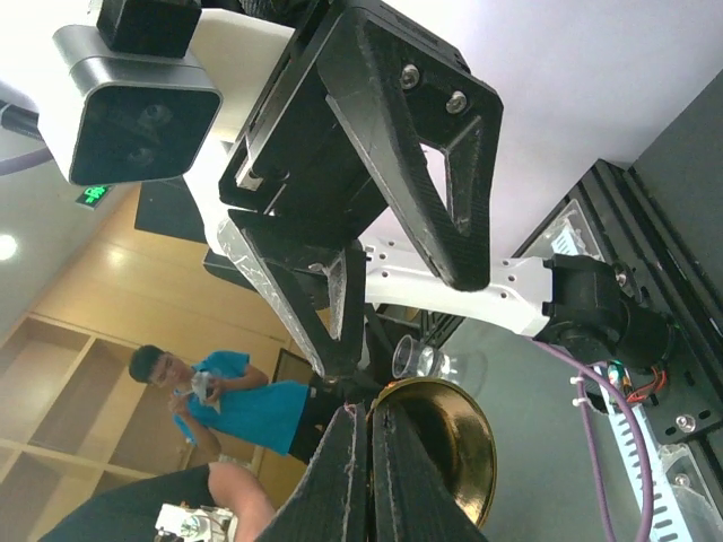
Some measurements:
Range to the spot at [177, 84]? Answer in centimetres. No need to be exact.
13 centimetres.
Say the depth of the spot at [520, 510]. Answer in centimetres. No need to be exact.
56 centimetres.
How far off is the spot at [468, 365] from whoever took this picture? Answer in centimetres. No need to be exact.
82 centimetres.
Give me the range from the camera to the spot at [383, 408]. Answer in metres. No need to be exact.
0.09 metres.
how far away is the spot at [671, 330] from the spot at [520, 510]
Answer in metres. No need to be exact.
0.30 metres.
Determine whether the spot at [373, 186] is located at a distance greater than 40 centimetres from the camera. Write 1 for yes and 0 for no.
0
